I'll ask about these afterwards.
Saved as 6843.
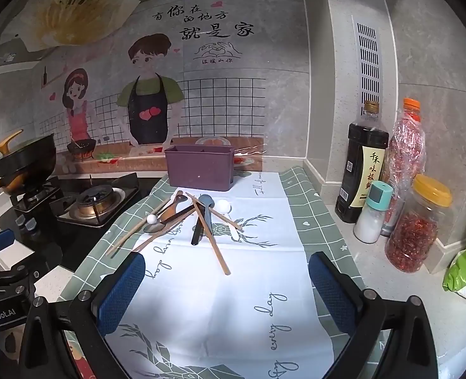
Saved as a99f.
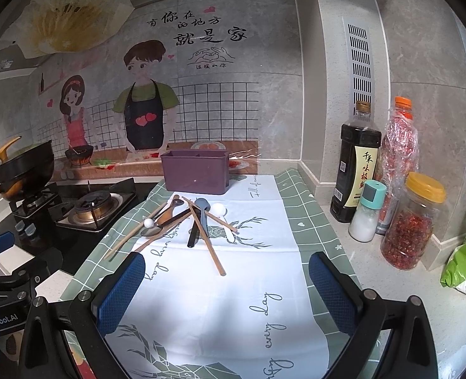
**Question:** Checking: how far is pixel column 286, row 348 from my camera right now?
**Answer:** 15.7 centimeters

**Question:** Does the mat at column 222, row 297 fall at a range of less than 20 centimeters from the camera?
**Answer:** No

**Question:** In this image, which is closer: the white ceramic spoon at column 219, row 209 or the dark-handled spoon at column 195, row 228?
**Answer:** The dark-handled spoon

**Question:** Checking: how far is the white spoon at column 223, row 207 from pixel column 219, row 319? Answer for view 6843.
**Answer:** 26.9 centimeters

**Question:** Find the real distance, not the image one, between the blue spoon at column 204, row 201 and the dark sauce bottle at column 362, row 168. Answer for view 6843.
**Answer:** 34.9 centimeters

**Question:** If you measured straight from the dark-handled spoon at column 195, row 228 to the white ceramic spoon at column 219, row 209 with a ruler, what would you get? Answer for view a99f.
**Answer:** 8.7 centimeters

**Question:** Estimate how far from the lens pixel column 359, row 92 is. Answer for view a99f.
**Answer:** 34.8 centimeters

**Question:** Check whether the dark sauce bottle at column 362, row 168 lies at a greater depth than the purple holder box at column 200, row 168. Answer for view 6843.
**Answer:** No

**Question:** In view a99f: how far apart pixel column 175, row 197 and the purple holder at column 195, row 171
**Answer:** 8.9 centimeters

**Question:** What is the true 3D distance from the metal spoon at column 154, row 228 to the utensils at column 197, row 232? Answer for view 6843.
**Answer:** 8.8 centimeters

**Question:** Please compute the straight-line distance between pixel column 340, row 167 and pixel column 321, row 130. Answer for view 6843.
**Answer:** 11.8 centimeters

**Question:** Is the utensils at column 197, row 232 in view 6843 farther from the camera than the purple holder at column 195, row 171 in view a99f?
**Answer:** No

